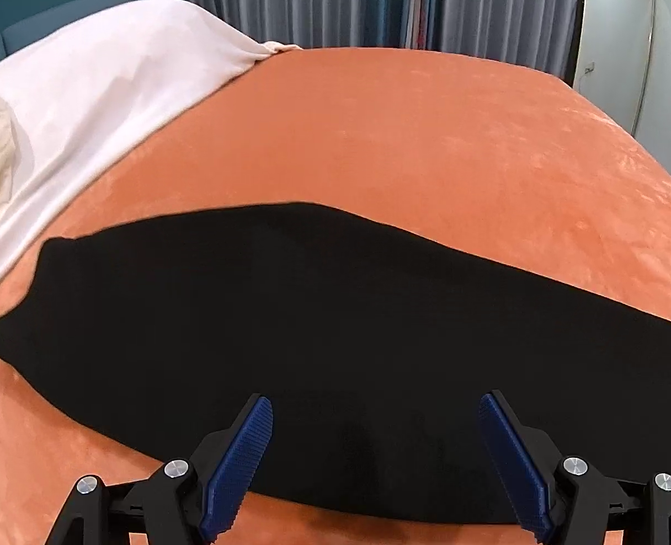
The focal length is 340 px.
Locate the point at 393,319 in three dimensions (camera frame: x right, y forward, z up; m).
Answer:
(0.039, 0.231, -0.032)

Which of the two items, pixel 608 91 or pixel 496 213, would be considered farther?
pixel 608 91

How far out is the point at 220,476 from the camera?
0.069 m

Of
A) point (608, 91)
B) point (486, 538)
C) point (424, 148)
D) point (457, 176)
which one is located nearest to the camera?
point (486, 538)

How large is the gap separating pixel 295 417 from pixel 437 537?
10.3 cm

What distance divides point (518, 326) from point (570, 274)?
3.82 inches

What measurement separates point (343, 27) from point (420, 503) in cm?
210.0

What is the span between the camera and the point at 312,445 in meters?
0.166

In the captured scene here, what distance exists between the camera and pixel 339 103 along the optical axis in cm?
61.2

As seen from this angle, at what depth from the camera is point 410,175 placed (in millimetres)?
381

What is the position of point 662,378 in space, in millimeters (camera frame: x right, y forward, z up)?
(257, 166, -77)

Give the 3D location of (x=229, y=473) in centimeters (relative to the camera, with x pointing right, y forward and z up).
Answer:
(-2.9, 7.4, -5.0)

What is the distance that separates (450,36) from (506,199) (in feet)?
5.613

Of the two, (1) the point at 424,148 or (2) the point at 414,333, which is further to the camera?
(1) the point at 424,148

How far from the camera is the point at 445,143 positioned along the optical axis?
450 millimetres

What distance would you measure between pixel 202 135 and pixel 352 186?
14.32 inches

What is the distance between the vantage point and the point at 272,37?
170.5 centimetres

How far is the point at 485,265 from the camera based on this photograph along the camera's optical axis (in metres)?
0.262

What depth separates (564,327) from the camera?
8.42 inches

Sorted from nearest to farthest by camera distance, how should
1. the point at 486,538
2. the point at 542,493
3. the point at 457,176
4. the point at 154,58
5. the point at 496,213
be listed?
the point at 542,493, the point at 486,538, the point at 496,213, the point at 457,176, the point at 154,58

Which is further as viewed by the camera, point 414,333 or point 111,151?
point 111,151

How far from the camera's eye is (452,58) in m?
1.096

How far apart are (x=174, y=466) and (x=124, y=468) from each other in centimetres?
15.4
